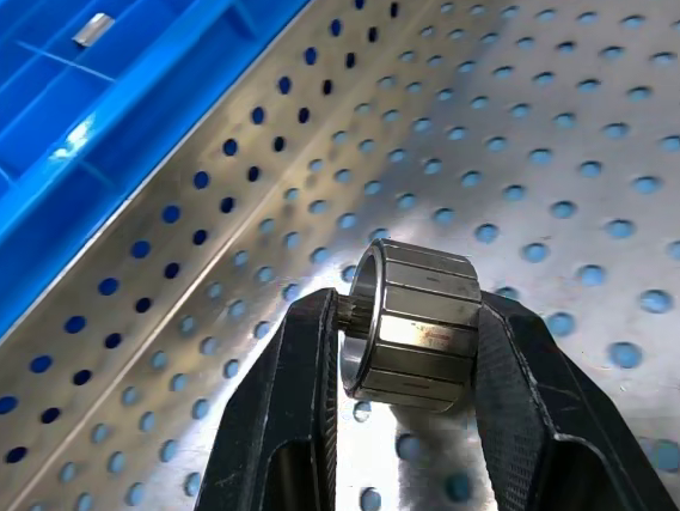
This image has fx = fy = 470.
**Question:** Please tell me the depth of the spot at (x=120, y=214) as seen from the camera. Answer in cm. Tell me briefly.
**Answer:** 14.6 cm from the camera.

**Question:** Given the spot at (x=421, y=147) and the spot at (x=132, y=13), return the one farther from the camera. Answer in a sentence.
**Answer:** That would be the spot at (x=132, y=13).

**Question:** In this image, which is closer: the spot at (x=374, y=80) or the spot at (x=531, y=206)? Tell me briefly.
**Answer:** Looks like the spot at (x=531, y=206).

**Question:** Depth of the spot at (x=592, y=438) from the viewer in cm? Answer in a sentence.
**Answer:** The depth is 5.9 cm.

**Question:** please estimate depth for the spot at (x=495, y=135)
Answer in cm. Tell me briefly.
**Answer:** Depth: 16.4 cm.

